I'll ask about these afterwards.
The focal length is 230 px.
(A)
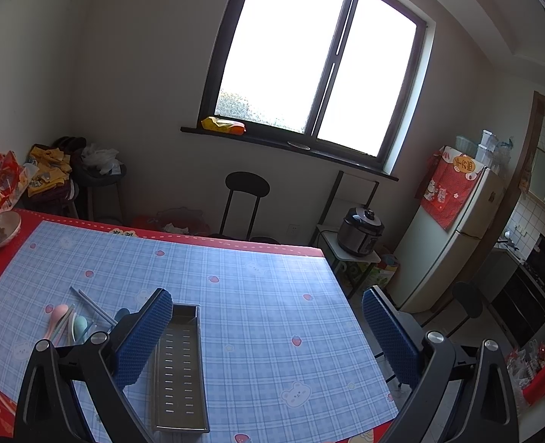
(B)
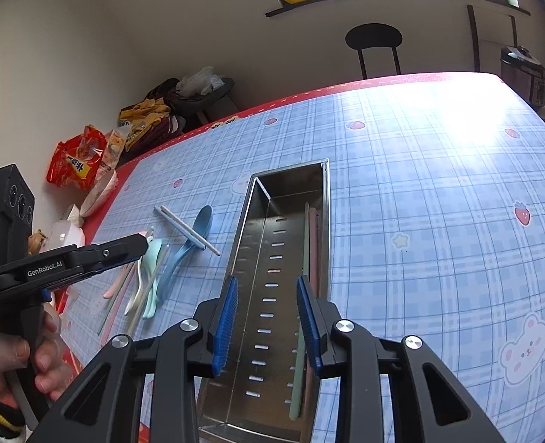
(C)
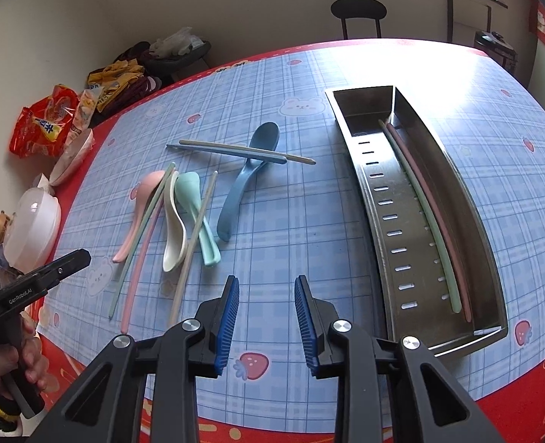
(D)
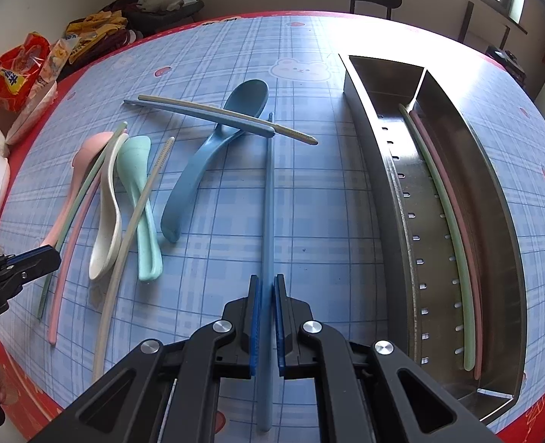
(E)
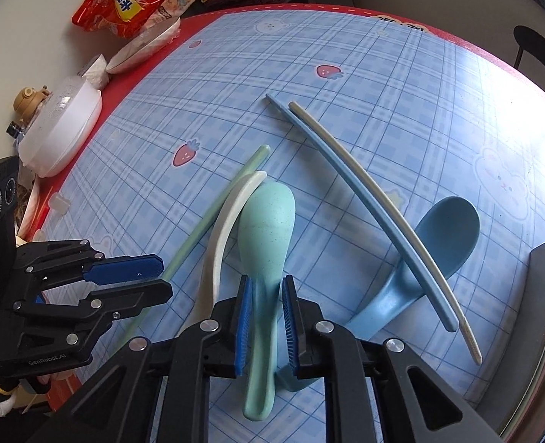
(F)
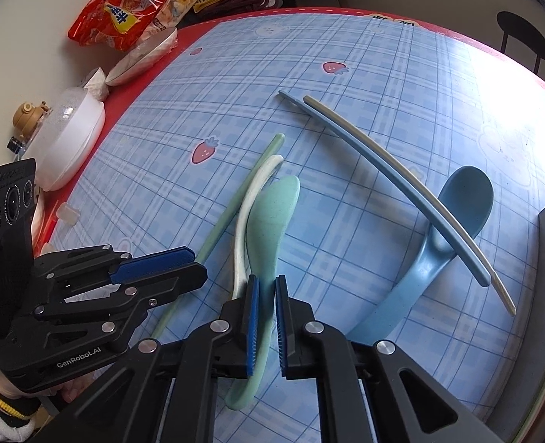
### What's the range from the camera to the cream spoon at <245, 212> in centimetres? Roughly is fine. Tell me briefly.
Maybe 14 cm.

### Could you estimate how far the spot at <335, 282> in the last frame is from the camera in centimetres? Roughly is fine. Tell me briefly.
It's roughly 13 cm from the lens.

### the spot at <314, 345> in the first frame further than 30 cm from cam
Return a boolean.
True

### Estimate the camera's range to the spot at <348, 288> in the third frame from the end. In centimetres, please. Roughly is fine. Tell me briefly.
Estimated at 13 cm.

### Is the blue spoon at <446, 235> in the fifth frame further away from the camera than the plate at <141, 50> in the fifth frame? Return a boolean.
False

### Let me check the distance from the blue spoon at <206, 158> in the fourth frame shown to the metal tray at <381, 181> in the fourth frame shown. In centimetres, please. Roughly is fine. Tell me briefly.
I'd say 11 cm.

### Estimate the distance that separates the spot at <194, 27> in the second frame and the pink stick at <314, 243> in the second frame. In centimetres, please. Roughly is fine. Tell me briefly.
Roughly 128 cm.

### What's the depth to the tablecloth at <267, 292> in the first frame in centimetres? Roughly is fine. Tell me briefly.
63 cm from the camera.

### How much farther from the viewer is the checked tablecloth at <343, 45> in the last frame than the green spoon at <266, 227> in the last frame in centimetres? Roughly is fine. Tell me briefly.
by 9 cm

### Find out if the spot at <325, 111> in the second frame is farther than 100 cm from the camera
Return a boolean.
False

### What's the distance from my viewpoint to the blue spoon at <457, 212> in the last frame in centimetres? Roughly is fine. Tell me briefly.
Roughly 11 cm from the viewpoint.

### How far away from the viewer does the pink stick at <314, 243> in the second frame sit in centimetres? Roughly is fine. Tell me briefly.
I'd estimate 24 cm.

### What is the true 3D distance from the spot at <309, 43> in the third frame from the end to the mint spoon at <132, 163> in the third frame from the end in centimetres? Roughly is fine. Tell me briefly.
My estimate is 27 cm.

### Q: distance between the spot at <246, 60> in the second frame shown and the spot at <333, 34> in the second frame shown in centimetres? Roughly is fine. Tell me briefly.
About 46 cm, straight-line.

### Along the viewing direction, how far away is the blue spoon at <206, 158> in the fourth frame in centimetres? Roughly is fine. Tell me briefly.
The depth is 15 cm.

